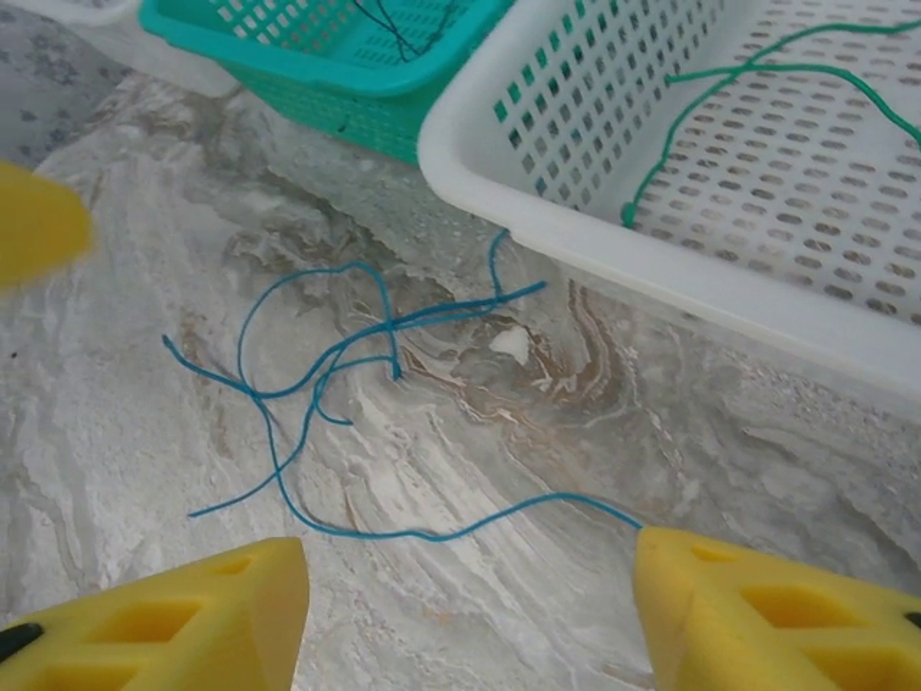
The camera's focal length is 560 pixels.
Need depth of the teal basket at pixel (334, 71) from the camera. 24.9 centimetres
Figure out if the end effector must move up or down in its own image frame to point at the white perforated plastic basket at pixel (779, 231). Up
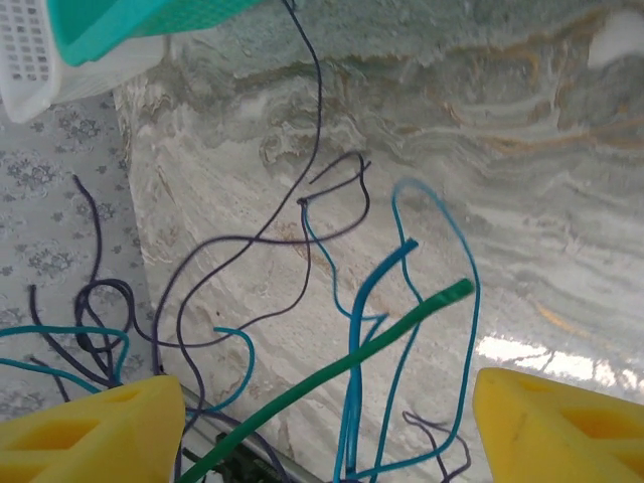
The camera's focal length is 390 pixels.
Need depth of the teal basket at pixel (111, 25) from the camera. 19.9 centimetres
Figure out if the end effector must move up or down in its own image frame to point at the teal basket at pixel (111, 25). Up
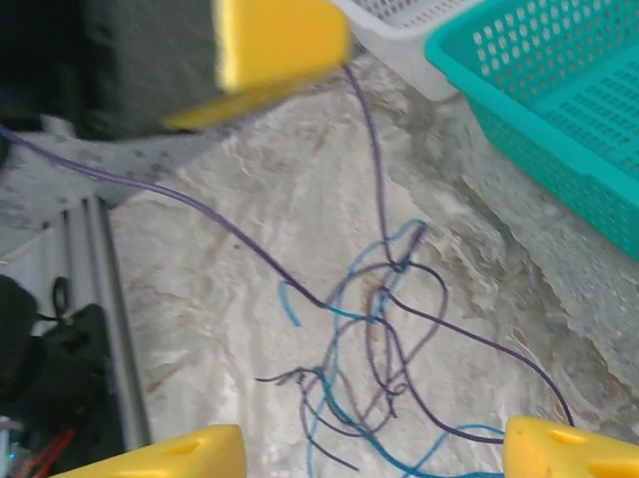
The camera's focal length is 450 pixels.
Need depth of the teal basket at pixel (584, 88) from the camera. 41.5 centimetres
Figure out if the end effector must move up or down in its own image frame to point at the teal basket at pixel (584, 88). Up
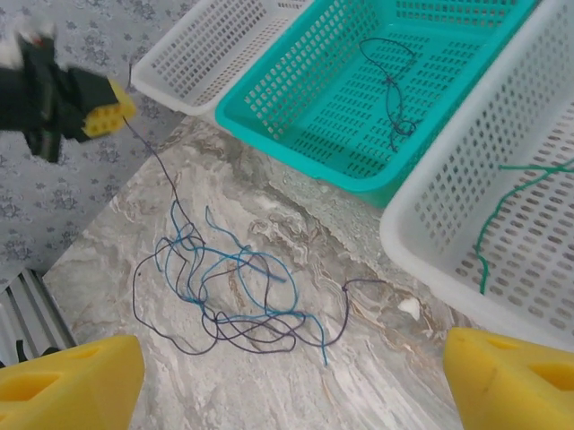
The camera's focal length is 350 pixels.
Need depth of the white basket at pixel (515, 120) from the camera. 32.8 centimetres
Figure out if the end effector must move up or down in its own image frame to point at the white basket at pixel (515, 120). Up
